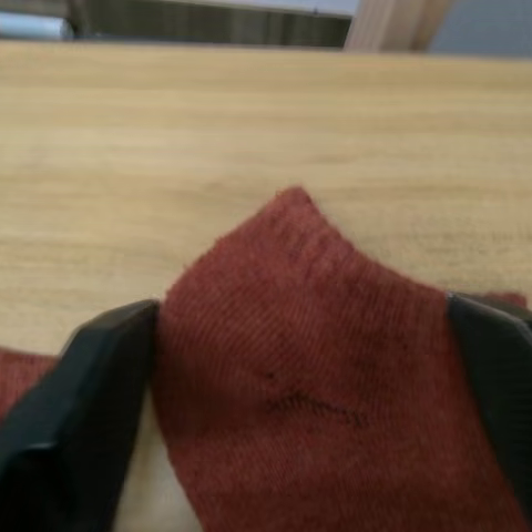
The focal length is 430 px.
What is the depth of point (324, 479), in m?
0.08
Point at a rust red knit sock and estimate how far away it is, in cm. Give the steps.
Location: (316, 407)
Edge pixels: (168, 445), (454, 343)
Apparent size = √((454 - 168)² + (445 - 343)²) = 304 px
True size ≈ 6.3 cm
Distance from the camera = focal length × true size / apparent size = 430 × 6.3 / 304 = 8.9 cm
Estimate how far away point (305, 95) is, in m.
0.14
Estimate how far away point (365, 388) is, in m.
0.09
